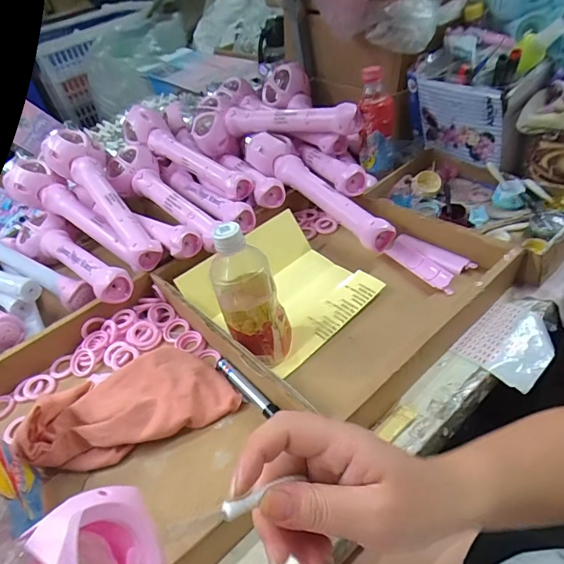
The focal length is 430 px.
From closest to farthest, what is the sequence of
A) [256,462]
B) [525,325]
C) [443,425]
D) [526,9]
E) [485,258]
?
[256,462] → [443,425] → [525,325] → [485,258] → [526,9]

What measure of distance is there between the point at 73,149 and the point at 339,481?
71.1 cm

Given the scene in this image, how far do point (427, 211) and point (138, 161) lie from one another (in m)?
0.518

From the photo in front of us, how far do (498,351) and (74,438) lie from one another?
48.6 cm

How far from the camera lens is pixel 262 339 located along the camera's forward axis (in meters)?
0.486

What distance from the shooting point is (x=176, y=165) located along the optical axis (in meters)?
0.809

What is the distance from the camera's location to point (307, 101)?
0.814 meters

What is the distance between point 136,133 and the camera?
81.1cm

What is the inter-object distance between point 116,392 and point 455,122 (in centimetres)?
65.6

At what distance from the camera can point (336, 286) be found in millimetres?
597

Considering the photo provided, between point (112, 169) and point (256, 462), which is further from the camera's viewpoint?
point (112, 169)

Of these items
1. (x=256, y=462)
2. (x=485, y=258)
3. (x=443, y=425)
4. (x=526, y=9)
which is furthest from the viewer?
(x=526, y=9)

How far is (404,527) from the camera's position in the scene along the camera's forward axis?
0.207m

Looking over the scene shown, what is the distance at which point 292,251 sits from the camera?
2.207ft

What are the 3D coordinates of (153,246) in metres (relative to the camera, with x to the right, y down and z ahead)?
(-0.185, -0.051, 0.614)

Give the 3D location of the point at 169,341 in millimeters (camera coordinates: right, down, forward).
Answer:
(-154, 81, 582)

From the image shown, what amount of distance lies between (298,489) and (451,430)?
0.974ft

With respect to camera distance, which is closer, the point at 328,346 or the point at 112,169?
the point at 328,346

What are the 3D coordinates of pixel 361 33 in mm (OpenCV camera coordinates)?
(129, -403, 690)

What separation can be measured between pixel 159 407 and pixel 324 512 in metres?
0.310

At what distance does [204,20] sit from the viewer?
172.3 cm

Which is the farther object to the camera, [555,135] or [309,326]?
[555,135]

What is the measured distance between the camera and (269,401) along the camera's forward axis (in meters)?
0.473
